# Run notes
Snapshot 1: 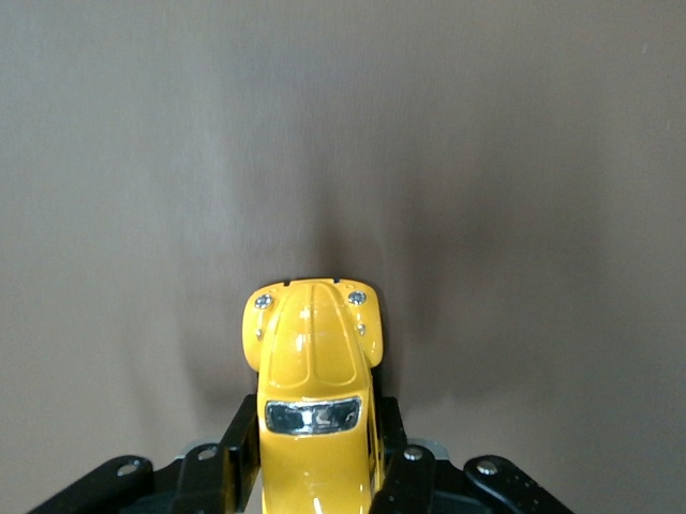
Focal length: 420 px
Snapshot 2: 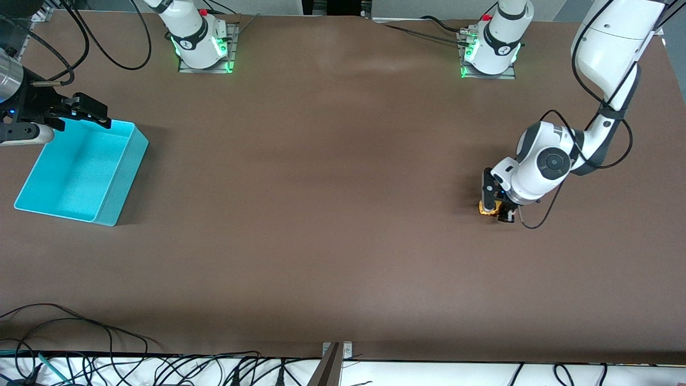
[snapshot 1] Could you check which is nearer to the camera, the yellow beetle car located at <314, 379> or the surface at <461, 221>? yellow beetle car located at <314, 379>
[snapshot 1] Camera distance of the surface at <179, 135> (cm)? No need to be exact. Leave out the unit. 14
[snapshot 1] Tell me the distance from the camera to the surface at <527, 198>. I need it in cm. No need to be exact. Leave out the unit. 15
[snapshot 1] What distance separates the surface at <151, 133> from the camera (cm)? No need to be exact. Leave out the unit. 14
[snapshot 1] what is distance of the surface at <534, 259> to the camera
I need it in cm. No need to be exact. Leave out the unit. 15
